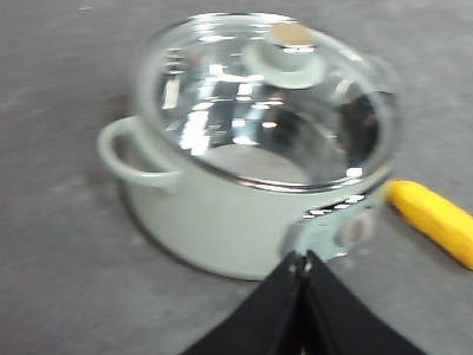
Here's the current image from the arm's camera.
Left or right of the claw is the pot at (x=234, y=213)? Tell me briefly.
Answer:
Left, no doubt.
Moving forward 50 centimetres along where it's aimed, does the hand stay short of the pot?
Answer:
No.
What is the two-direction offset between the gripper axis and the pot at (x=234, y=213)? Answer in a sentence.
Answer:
It's 5.0 centimetres to the left and 10.8 centimetres down in the gripper's frame.
